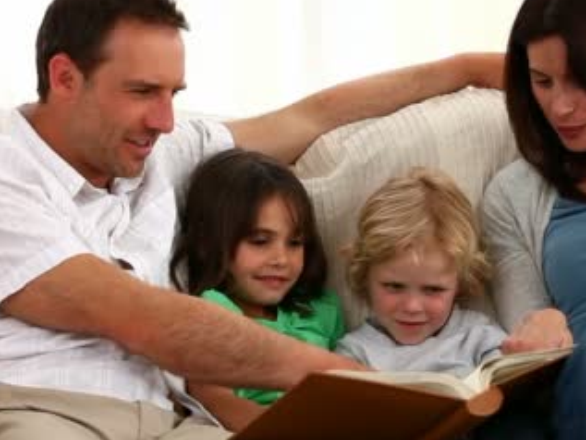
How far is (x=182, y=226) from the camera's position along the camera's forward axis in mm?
5407

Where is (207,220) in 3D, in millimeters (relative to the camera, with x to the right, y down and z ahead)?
(-129, 1, 5289)

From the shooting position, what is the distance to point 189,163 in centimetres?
555

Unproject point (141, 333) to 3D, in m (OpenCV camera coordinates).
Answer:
(-0.20, 0.15, 4.58)

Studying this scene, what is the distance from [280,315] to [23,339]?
2.46 feet

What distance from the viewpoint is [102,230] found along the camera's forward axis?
4.97m

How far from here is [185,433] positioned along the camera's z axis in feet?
15.3

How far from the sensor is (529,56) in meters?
5.40

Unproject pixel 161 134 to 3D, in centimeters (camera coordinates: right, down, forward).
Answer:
(-20, -13, 522)

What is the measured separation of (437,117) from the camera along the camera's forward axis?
18.9 feet

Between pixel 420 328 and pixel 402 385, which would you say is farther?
pixel 420 328

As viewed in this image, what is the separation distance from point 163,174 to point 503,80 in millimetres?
680

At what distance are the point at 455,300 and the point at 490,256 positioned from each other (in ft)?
0.31

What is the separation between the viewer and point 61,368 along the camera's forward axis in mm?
4674

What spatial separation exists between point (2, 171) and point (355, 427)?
2.36ft

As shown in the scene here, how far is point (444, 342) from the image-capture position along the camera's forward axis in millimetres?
5252

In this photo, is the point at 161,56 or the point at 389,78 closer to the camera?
the point at 161,56

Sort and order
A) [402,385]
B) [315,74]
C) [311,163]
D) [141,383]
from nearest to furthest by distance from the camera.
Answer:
[402,385] < [141,383] < [311,163] < [315,74]

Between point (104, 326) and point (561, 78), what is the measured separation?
1.05m

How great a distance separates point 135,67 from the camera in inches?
197

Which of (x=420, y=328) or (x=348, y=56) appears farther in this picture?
(x=348, y=56)

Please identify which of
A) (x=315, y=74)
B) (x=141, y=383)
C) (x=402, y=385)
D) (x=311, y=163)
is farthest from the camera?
(x=315, y=74)

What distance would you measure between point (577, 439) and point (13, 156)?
0.97 meters
